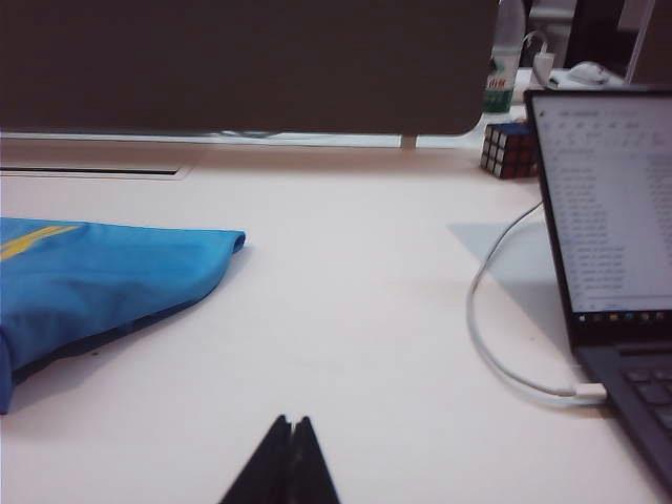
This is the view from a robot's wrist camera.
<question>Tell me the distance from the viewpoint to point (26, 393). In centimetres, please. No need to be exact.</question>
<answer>30 centimetres</answer>
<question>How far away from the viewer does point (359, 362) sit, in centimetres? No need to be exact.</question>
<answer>33 centimetres</answer>
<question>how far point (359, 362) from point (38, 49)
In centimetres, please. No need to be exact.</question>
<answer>64 centimetres</answer>
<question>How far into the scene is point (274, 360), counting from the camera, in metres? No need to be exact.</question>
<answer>0.33 metres</answer>
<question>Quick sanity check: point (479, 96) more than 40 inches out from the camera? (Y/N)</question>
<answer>N</answer>
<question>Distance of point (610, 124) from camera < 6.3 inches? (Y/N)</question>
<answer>N</answer>
